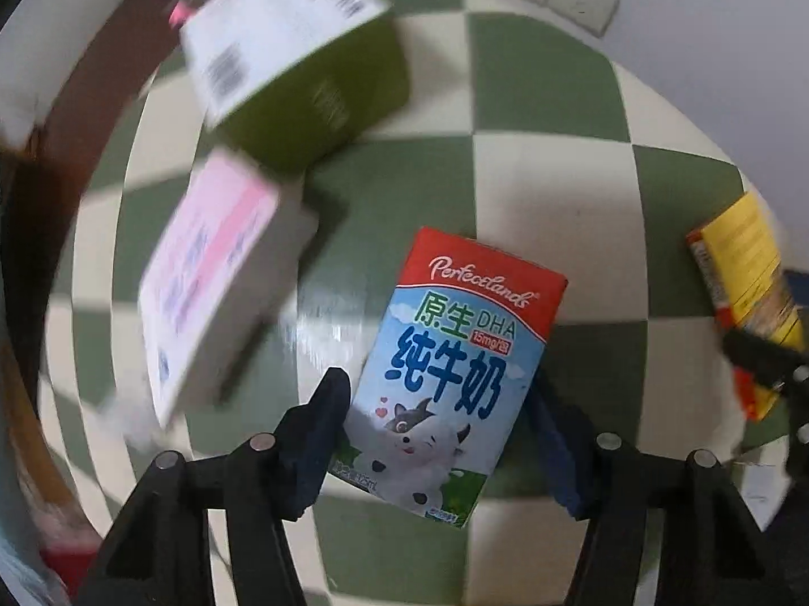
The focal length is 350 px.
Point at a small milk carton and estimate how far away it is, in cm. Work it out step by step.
Pixel: (454, 368)
Edges: (372, 348), (520, 407)
Size in pixels = √((520 − 372)² + (407 − 348)²) = 159 px
Actual size ≈ 4.5 cm
Distance = focal length × actual size / size in pixels = 350 × 4.5 / 159 = 9.9 cm
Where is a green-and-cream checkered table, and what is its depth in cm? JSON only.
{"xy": [545, 85], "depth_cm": 13.6}
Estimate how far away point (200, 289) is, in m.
0.114
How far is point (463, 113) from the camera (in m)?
0.136
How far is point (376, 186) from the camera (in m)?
0.137
